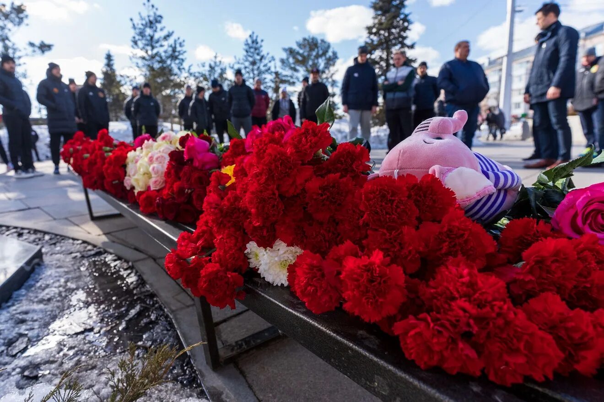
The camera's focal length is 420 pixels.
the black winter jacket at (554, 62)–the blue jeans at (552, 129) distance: 2.5 feet.
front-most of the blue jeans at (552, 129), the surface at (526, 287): The surface at (526, 287).
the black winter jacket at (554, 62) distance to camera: 14.4 feet.
